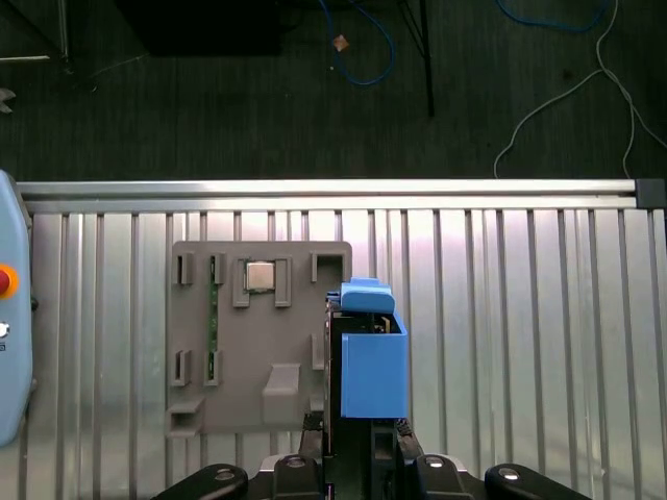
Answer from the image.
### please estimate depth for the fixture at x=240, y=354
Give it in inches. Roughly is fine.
Maybe 18 in.

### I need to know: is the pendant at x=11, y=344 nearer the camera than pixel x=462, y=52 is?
yes

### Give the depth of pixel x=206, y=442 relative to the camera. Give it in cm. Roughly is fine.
Depth: 47 cm.

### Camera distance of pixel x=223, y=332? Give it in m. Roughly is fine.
Approximately 0.47 m.

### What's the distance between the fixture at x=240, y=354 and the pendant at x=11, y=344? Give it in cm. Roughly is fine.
Around 23 cm.

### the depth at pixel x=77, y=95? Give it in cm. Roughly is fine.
Around 129 cm.

